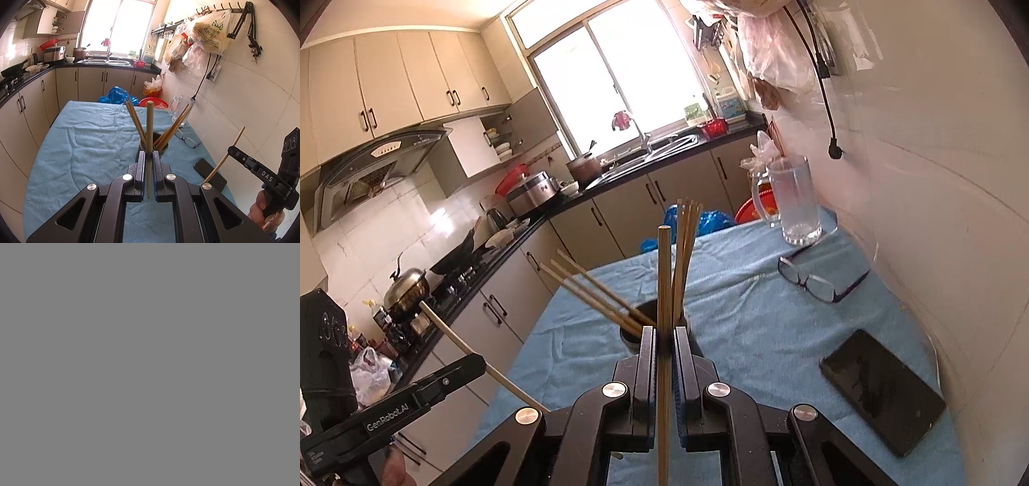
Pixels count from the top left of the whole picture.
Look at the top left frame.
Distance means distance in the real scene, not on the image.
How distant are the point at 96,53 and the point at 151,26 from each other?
3.376 ft

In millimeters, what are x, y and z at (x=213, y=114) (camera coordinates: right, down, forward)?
(394, -62, 628)

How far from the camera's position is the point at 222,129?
0.56 meters

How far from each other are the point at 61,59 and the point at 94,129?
146.1cm

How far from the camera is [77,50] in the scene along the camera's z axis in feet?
3.89

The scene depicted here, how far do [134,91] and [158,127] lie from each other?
1100mm

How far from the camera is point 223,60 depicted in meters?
0.51

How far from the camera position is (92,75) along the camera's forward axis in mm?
1228

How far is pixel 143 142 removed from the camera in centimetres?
30.7

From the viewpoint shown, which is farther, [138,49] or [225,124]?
[138,49]

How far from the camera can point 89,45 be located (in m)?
1.26

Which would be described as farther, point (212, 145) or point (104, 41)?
point (104, 41)

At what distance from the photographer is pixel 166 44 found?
1234mm

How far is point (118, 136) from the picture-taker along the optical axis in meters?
0.44

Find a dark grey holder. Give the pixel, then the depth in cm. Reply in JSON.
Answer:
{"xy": [164, 150], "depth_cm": 31.0}

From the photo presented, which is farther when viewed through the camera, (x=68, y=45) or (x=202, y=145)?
(x=68, y=45)

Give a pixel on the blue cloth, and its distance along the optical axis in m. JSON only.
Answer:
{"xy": [84, 149], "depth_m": 0.336}

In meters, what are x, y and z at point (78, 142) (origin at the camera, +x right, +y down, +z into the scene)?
(-0.254, 0.062, 0.351)

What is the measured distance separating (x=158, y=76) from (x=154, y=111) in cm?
75.0
